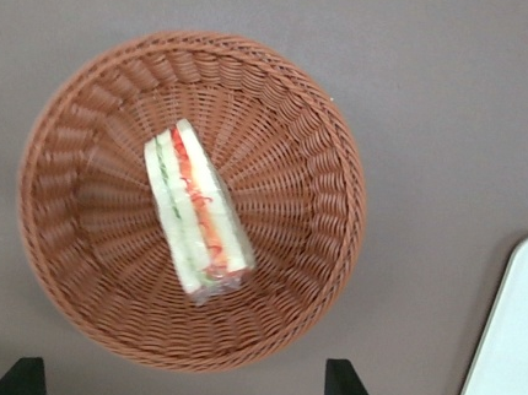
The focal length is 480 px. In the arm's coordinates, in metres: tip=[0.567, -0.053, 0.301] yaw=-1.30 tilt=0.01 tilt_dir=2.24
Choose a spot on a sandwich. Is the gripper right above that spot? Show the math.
Sandwich: at (197, 214)
Spot straight below the gripper: (208, 244)
Error right in the image ≈ -0.008 m
Error up in the image ≈ 0.019 m
Image right, in the arm's axes = (cos(yaw), sin(yaw)) = (cos(-1.30), sin(-1.30)) = (0.267, -0.964)
Image up, in the arm's axes = (-sin(yaw), cos(yaw)) = (0.964, 0.267)
Move = error right × image right + error up × image up = -0.008 × (0.267, -0.964) + 0.019 × (0.964, 0.267) = (0.016, 0.013) m
New position = tip + move = (0.567, -0.053) + (0.016, 0.013) = (0.583, -0.040) m
Distance to move = √(0.016² + 0.013²) = 0.021 m
Lined up (within 0.02 m)? 0.021 ≥ 0.02, so no
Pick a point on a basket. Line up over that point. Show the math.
Basket: at (301, 140)
Spot straight below the gripper: (208, 244)
Error right in the image ≈ 0.081 m
Error up in the image ≈ 0.071 m
Image right, in the arm's axes = (cos(yaw), sin(yaw)) = (cos(-1.30), sin(-1.30)) = (0.267, -0.964)
Image up, in the arm's axes = (-sin(yaw), cos(yaw)) = (0.964, 0.267)
Move = error right × image right + error up × image up = 0.081 × (0.267, -0.964) + 0.071 × (0.964, 0.267) = (0.090, -0.059) m
New position = tip + move = (0.567, -0.053) + (0.090, -0.059) = (0.657, -0.112) m
Distance to move = √(0.090² + (-0.059)²) = 0.108 m
Lined up to begin with (within 0.02 m)? 0.108 ≥ 0.02, so no
